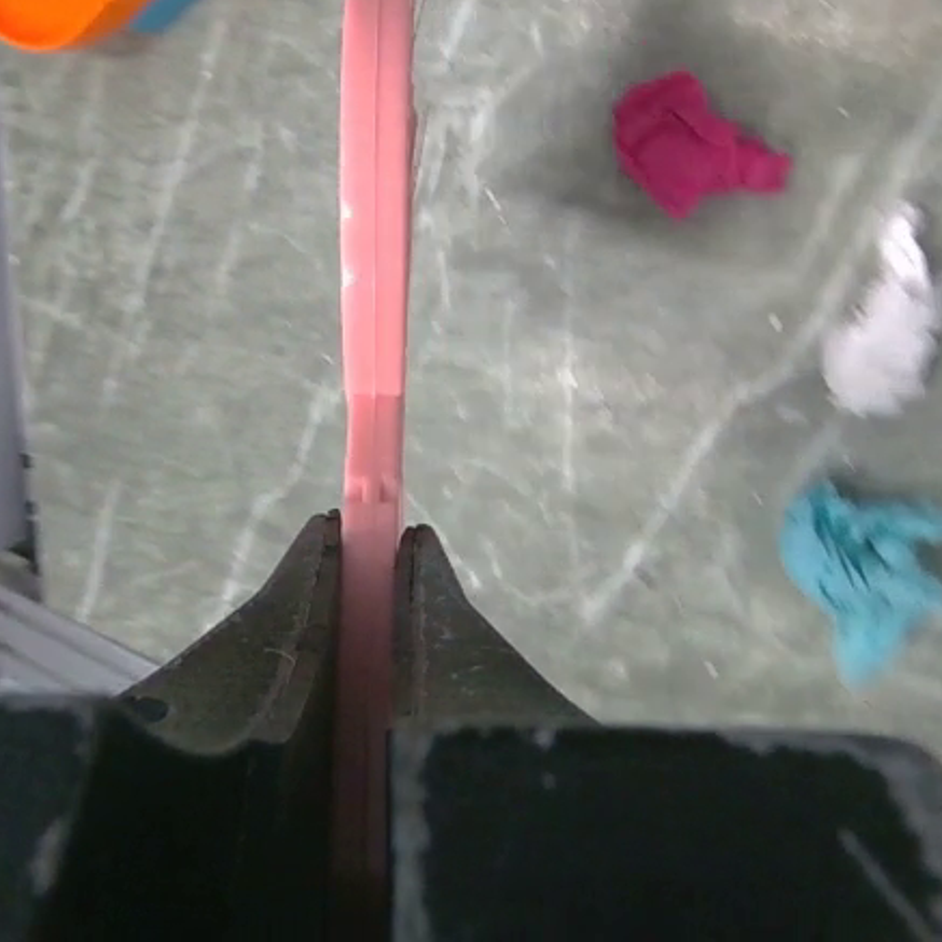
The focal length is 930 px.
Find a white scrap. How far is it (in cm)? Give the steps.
Position in the image: (882, 343)
Edge pixels: (858, 415), (922, 214)
Size in pixels = sqrt((922 - 858)**2 + (415 - 214)**2) = 211 px
Physical size ~ 5.9 cm
Depth = focal length * physical size / size in pixels = 930 * 5.9 / 211 = 26.0 cm
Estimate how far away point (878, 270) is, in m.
0.263
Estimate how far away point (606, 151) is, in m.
0.290
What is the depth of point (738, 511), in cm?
30.5
